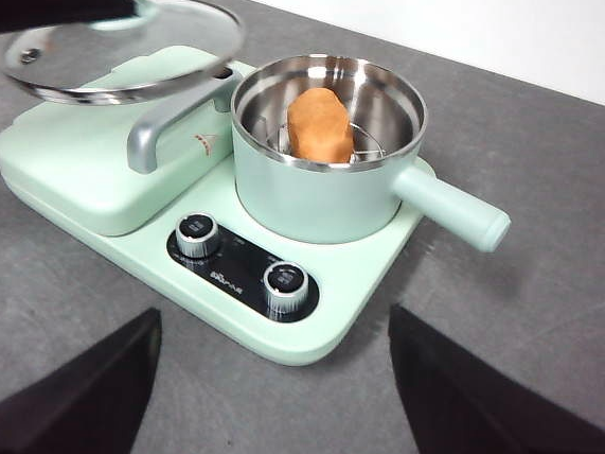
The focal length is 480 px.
With the lid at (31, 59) and the curved grey handle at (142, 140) compared, the object at the greater distance from the fingertips is the lid.
In the frame, the orange-brown crusty oval potato relative to the curved grey handle is on the right.
